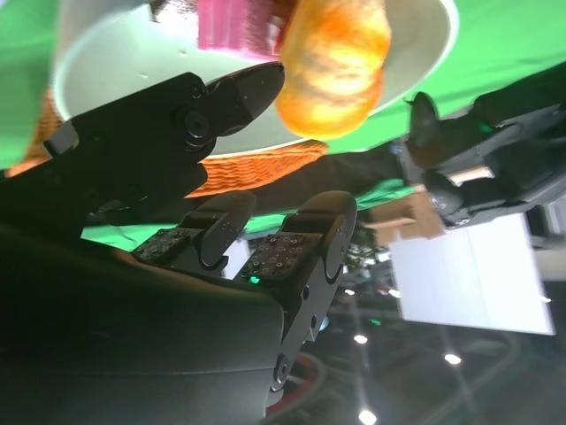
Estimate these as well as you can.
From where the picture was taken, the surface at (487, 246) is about 2.008 m away.
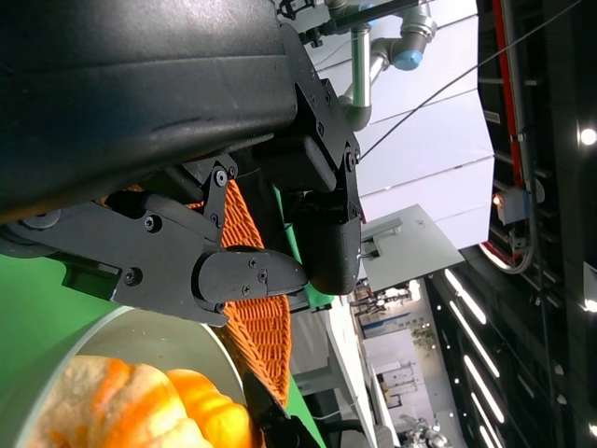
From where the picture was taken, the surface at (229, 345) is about 0.318 m away.
